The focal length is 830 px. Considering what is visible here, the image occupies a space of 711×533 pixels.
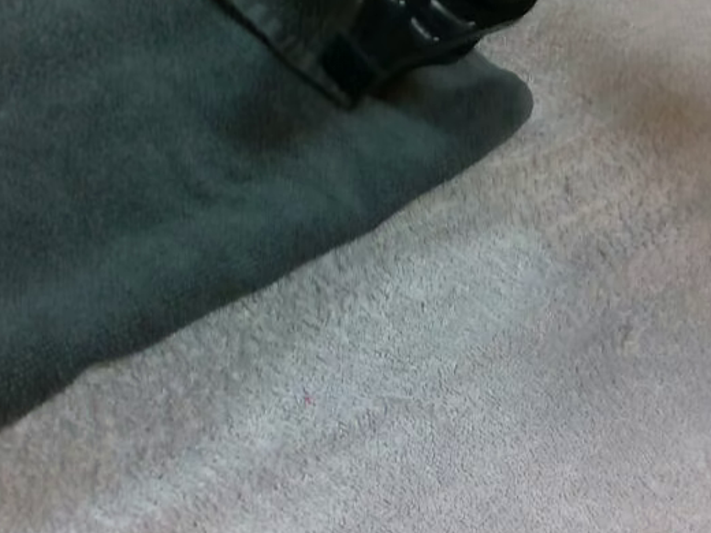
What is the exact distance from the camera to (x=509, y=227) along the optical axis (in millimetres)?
368

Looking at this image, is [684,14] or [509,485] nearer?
[509,485]

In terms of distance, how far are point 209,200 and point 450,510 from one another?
153 millimetres

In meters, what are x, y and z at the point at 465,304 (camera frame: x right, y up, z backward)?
(0.046, -0.016, -0.347)

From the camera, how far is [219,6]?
1.197 ft

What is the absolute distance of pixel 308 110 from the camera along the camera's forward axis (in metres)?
0.365

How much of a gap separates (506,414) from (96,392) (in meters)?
0.160

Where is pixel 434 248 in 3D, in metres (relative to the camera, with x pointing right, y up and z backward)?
(0.033, 0.008, -0.350)

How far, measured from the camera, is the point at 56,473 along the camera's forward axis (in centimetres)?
27.1

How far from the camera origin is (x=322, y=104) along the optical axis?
0.368 meters

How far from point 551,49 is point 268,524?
0.857 ft

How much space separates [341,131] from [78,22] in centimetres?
11.1

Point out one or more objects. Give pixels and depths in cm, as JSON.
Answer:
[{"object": "mat", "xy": [548, 316], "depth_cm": 36.2}]

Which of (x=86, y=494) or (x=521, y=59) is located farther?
(x=521, y=59)

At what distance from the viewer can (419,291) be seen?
1.118 ft

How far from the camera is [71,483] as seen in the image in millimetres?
272

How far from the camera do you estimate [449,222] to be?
1.172 feet
